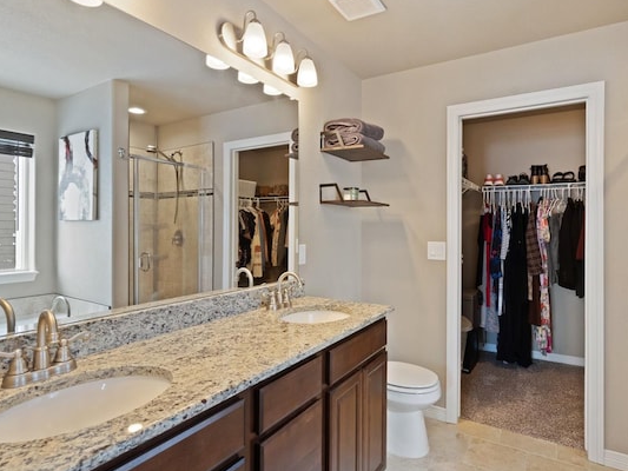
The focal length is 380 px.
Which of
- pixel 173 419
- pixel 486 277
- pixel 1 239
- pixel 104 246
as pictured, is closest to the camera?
pixel 173 419

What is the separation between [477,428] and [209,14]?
2.75 meters

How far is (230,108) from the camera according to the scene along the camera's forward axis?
71.2 inches

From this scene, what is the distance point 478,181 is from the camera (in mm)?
3846

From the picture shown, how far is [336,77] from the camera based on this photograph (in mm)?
2492

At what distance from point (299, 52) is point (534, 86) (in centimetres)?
140

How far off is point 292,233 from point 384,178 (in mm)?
913

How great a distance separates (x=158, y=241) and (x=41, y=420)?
712 mm

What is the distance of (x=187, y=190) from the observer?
163 cm

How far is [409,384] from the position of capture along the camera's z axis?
6.88 ft

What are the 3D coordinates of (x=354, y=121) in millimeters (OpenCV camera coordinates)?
(240, -671, 2223)

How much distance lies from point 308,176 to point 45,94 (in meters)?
1.32

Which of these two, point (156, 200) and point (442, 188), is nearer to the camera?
point (156, 200)

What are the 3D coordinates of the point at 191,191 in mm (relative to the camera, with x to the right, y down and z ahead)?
(-519, -188, 1640)

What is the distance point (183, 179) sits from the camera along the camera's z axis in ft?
5.29

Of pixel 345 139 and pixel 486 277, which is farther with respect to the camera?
pixel 486 277

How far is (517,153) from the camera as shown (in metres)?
3.67

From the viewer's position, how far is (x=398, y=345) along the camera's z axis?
2665mm

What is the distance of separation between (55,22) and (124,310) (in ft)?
3.07

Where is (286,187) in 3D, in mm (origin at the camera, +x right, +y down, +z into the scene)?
(-148, -267, 2122)

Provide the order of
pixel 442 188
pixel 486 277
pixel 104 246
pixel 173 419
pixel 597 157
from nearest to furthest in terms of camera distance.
pixel 173 419 < pixel 104 246 < pixel 597 157 < pixel 442 188 < pixel 486 277

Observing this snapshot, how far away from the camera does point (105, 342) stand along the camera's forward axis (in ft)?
4.07

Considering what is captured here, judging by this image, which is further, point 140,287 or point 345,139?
point 345,139
